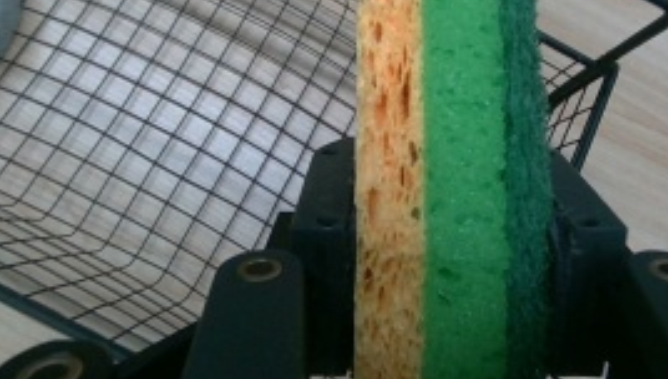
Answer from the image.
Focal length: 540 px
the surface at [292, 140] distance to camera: 0.240 m
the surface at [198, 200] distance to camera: 0.235 m
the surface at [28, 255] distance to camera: 0.232 m
